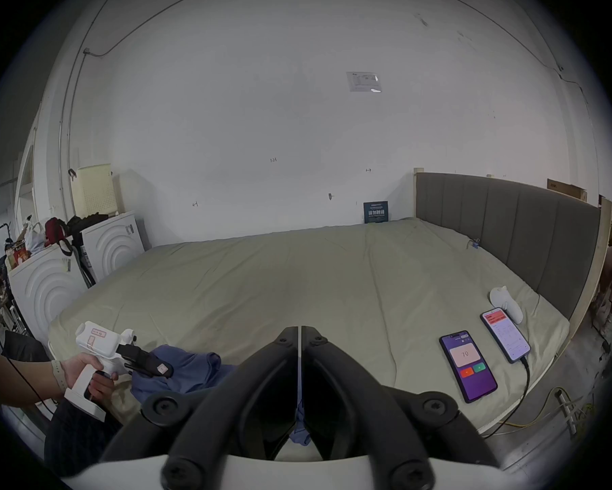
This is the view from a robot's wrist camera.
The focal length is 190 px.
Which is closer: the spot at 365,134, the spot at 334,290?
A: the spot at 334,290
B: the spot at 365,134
A
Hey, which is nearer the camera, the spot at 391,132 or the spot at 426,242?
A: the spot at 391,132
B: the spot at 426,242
B
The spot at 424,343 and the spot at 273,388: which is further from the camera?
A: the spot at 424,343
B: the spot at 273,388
A
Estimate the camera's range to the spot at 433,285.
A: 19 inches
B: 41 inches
A
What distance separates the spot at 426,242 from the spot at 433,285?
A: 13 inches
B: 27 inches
A
